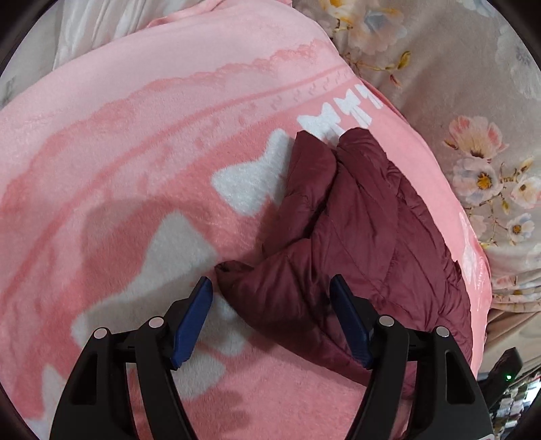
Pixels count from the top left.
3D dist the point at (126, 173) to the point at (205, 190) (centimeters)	6.2
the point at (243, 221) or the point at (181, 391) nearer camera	point at (181, 391)
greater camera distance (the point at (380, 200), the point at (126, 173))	point at (380, 200)
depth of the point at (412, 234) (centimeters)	18.8
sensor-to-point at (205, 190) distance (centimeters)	14.6
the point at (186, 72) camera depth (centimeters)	18.4
